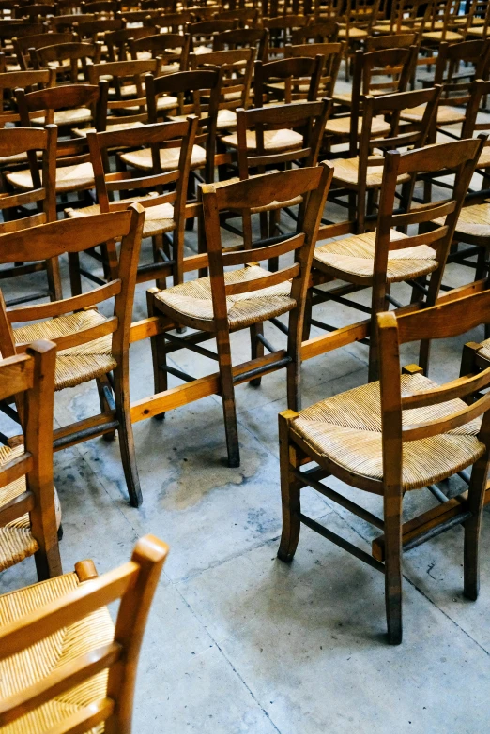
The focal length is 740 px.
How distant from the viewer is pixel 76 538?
2213mm

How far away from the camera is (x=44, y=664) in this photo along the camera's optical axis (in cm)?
130

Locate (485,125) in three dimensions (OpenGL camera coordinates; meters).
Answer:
(1.23, 1.24, -3.80)

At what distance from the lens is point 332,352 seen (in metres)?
3.19

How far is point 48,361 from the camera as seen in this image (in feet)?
3.83

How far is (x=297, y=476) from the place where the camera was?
196cm

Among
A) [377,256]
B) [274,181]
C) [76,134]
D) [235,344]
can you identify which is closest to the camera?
[274,181]

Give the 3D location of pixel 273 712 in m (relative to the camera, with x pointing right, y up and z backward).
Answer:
(0.06, -0.78, -1.68)

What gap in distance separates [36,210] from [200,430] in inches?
83.9

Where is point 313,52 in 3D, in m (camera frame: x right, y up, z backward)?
(0.39, 1.81, -4.29)

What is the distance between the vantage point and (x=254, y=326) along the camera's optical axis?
2887mm

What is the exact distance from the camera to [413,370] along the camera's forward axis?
212cm

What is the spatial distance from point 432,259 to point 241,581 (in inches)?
55.7

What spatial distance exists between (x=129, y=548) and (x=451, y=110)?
3793mm

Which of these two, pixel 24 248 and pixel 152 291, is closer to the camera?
pixel 24 248

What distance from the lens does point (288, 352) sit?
8.35 feet

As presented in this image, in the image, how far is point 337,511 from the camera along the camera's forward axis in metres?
2.30

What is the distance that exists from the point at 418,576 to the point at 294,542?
0.35m

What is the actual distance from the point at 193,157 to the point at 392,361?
2652mm

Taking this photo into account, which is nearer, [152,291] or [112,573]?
[112,573]

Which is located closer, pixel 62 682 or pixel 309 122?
pixel 62 682

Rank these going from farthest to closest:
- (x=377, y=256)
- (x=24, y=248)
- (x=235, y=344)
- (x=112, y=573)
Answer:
(x=235, y=344), (x=377, y=256), (x=24, y=248), (x=112, y=573)

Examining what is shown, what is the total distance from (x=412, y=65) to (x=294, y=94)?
827 millimetres
